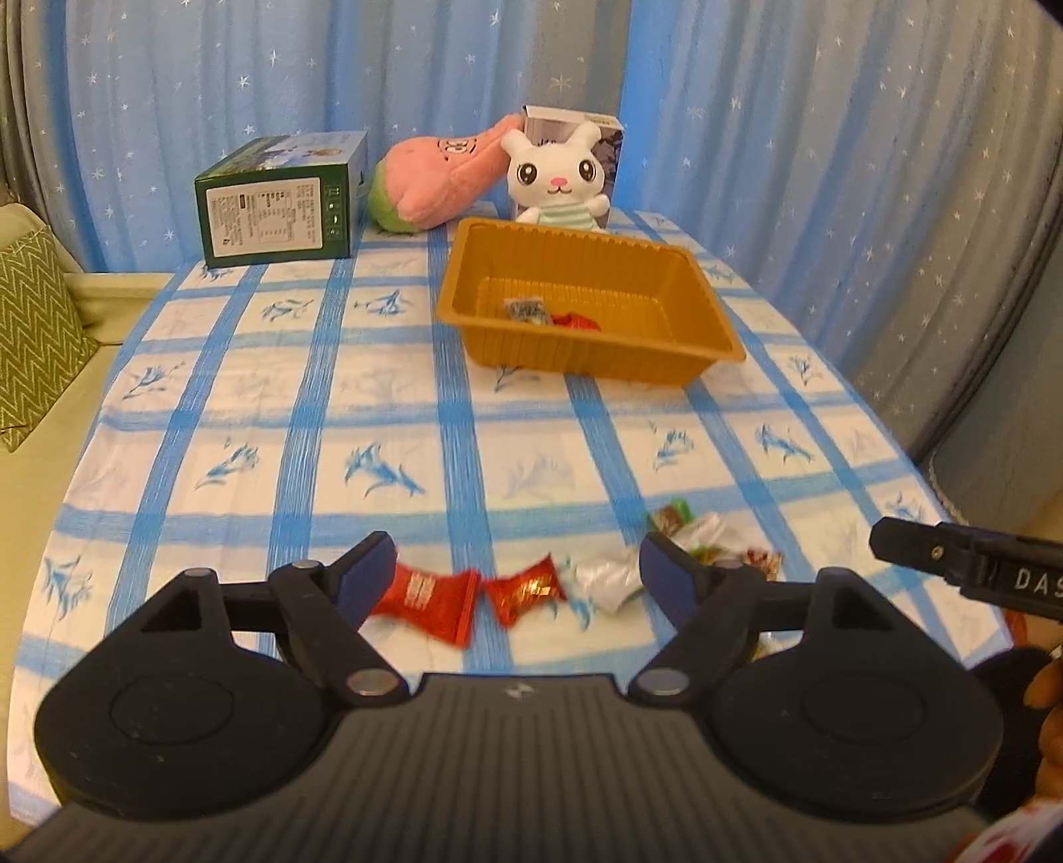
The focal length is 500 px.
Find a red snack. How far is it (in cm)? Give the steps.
Position in the image: (522, 591)
Edge pixels: (493, 606), (558, 579)
Size in the image = √((558 − 493)² + (606 − 579)²) = 70 px
Real size ≈ 4.1 cm
Depth = focal length × real size / size in the image = 500 × 4.1 / 70 = 29.3 cm
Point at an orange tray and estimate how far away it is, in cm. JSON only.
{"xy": [655, 307], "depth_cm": 55.8}
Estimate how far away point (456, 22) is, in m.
0.654
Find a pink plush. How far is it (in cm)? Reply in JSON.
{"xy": [426, 181], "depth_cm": 57.8}
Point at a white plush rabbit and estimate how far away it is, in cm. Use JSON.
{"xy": [559, 181], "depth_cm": 55.1}
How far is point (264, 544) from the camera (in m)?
0.287
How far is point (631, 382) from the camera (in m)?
0.457
